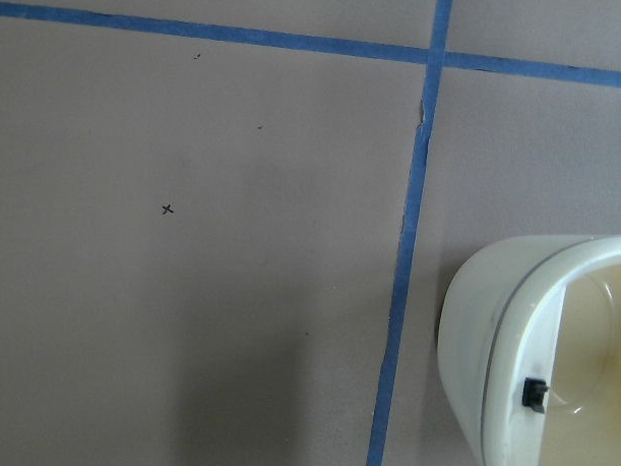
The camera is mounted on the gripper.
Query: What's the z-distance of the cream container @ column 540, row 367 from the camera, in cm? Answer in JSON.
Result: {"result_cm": 18.7}
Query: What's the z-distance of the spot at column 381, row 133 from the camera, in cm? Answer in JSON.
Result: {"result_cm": 31.7}
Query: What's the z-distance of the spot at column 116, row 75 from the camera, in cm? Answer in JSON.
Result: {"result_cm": 32.6}
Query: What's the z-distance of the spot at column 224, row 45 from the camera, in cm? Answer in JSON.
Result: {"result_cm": 32.1}
